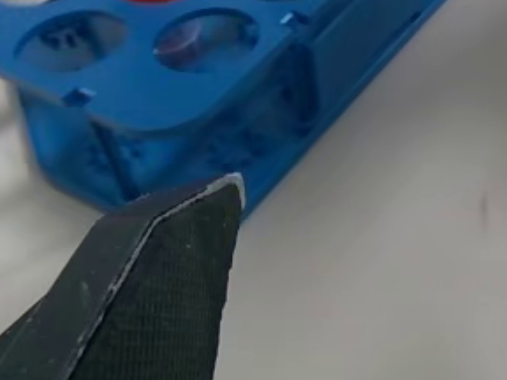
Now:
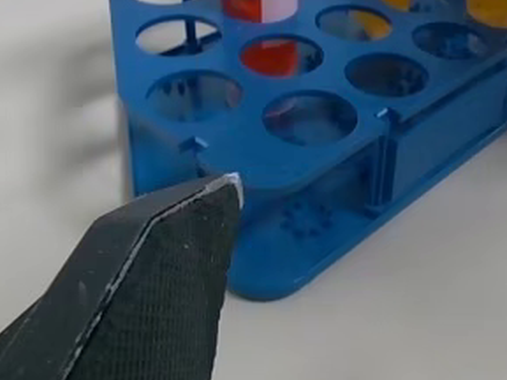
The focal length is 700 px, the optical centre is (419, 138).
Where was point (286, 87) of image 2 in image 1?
[174, 11]
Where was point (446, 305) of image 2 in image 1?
[399, 208]
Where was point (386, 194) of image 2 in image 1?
[313, 106]
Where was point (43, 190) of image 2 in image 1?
out of view
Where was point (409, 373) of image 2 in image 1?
[372, 287]
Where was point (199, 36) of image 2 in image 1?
out of view
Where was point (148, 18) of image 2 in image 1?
out of view
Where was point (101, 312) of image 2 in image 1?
on the gripper
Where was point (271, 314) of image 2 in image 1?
hidden
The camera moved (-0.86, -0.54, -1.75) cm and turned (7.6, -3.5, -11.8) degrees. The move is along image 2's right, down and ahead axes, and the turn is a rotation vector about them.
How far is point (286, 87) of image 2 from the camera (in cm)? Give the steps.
Match in image 1: (174, 11)
Lens distortion: small
Without the rotation = (174, 11) rotated by (-7.6, 3.5, 11.8) degrees = (245, 65)
Disparity in x = 245 - 286 = -41 px
Pixels from centre = 245 - 419 = -174 px
Depth = (focal length * move right - pixels from centre * move ahead) / disparity = (700 * (-0.86) - (-174) * (-1.75)) / (-41) = (-602 - 304.5) / (-41) = -906.5 / (-41) = 22.1 cm
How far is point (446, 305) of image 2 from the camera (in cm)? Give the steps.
Match in image 1: (399, 208)
Lens distortion: small
Without the rotation = (399, 208) rotated by (-7.6, 3.5, 11.8) degrees = (418, 302)
Disparity in x = 418 - 446 = -28 px
Pixels from centre = 418 - 419 = -1 px
Depth = (focal length * move right - pixels from centre * move ahead) / disparity = (700 * (-0.86) - (-1) * (-1.75)) / (-28) = (-602 - 1.75) / (-28) = -603.75 / (-28) = 21.6 cm
